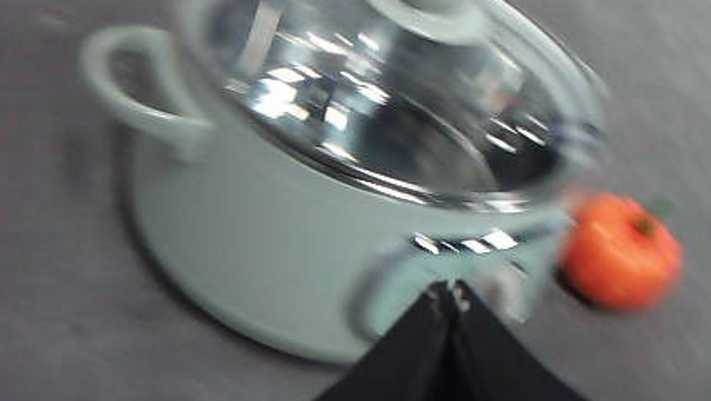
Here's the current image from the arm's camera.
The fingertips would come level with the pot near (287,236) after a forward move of 18.9 centimetres.
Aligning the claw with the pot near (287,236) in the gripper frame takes 7.2 centimetres to the left and 8.2 centimetres down.
